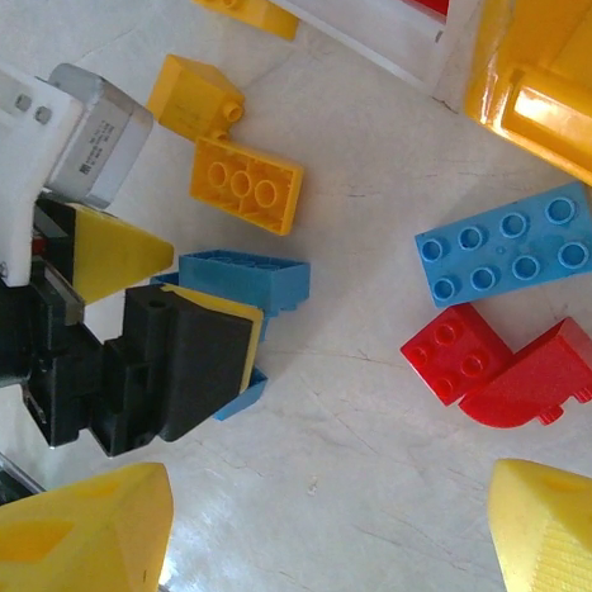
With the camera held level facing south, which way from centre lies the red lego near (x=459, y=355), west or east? west
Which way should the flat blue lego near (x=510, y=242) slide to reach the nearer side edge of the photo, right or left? right
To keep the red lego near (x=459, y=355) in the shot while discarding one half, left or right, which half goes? left
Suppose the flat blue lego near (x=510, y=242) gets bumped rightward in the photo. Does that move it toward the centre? no
